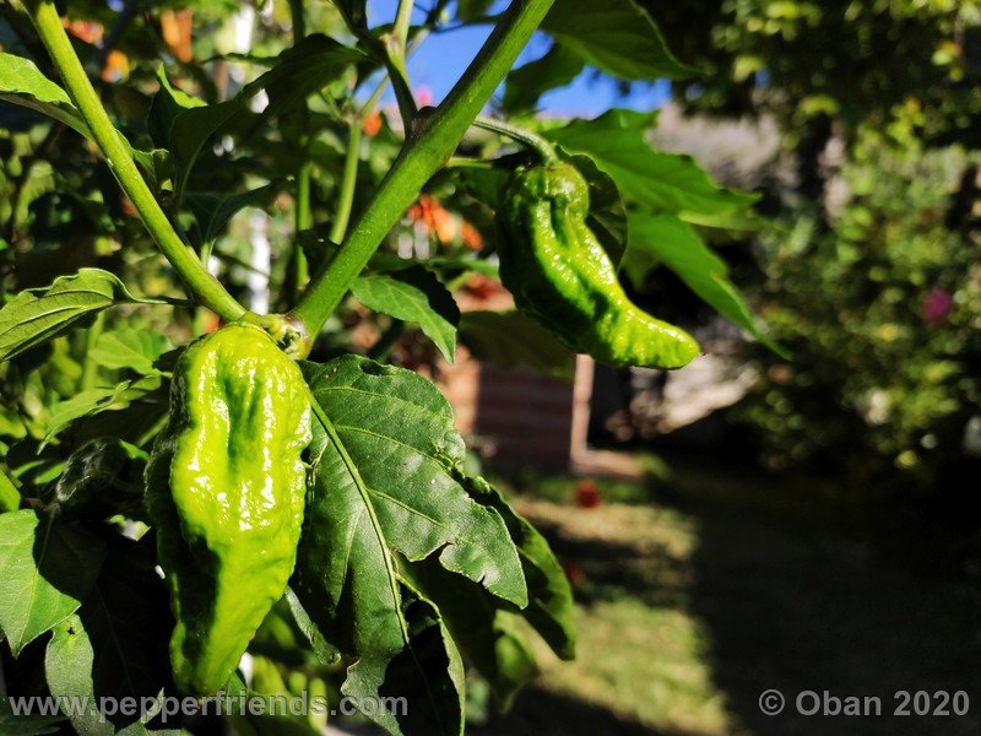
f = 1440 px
Q1. Depth comparison between the green leaf at (645, 166) and the wrinkled green pepper at (228, 497): which is farther?
A1. The green leaf

Q2. the depth at the plant stem at (347, 182)?
A2. 13.6 inches

Q3. Could you tell me the width of the wrinkled green pepper at (228, 497)?
A3. 1.1 inches

